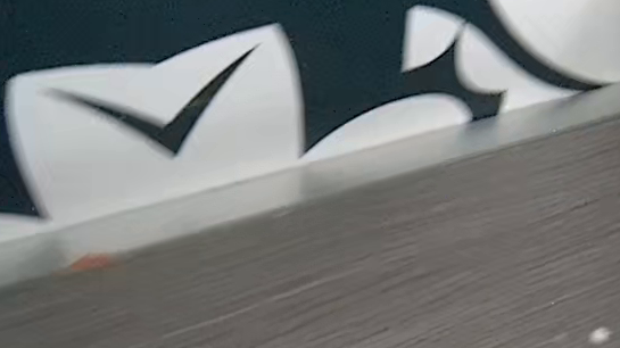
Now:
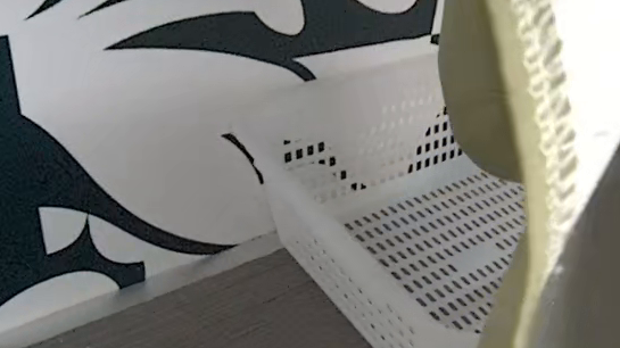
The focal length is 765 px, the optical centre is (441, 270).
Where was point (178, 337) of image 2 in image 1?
[549, 211]
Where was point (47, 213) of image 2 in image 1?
[418, 14]
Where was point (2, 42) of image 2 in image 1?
out of view
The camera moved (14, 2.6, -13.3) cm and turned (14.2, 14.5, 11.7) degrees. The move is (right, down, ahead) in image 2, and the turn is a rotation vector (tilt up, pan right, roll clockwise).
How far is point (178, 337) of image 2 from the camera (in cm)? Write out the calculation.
Match in image 1: (549, 211)
Lens distortion: small
Corrected for the turn = (549, 211) rotated by (-14.2, -14.5, -11.7) degrees = (360, 401)
Disparity in x = 360 − 178 = 182 px
Pixels from centre = 360 − 441 = -81 px
Depth = (focal length × move right − pixels from centre × move ahead) ÷ disparity = (765 × 14 − (-81) × (-13.3)) ÷ 182 = (10710 − 1077.3) ÷ 182 = 9632.7 ÷ 182 = 52.9 cm
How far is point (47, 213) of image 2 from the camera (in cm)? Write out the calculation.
Match in image 1: (418, 14)
Lens distortion: small, but non-square pixels can throw off triangulation
Depth by eye ≈ 49.7 cm
